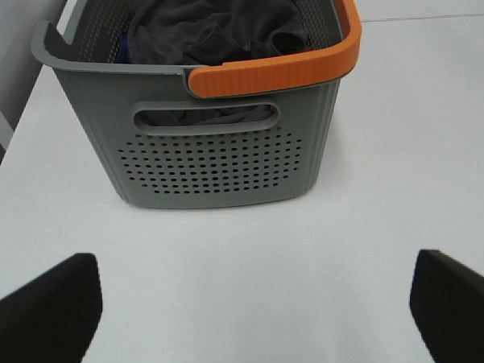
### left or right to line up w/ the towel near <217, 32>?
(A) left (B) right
A

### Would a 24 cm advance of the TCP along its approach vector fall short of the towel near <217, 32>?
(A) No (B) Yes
B

